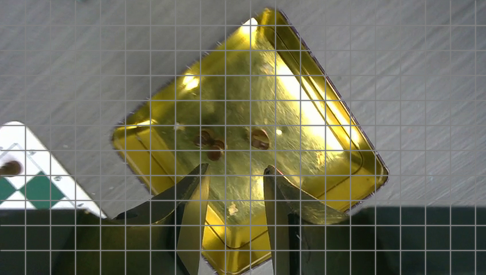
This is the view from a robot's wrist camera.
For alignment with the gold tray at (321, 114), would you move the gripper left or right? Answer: right
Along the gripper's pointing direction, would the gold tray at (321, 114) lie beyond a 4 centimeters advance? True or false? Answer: true
